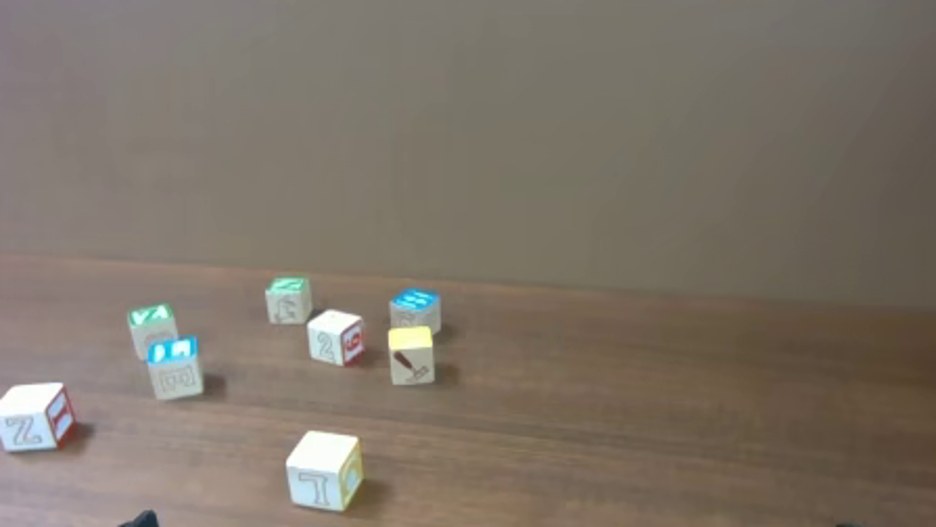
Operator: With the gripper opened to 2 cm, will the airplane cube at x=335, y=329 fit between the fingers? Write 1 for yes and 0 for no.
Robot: 0
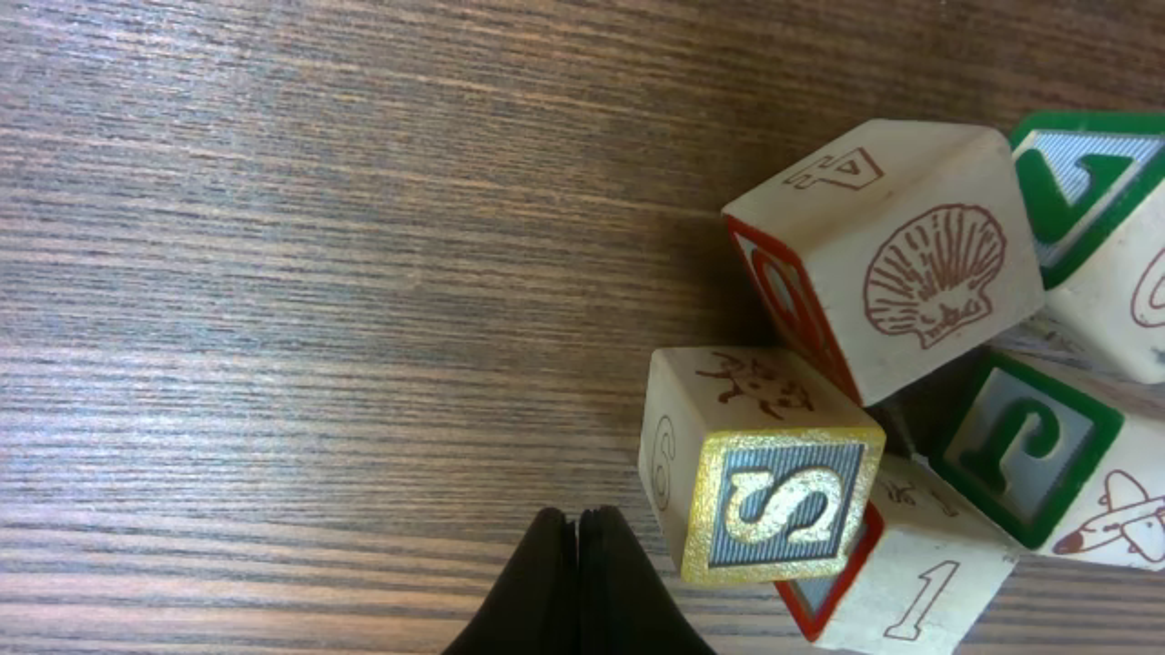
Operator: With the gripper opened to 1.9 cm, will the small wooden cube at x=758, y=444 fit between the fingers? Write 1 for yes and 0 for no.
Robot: 0
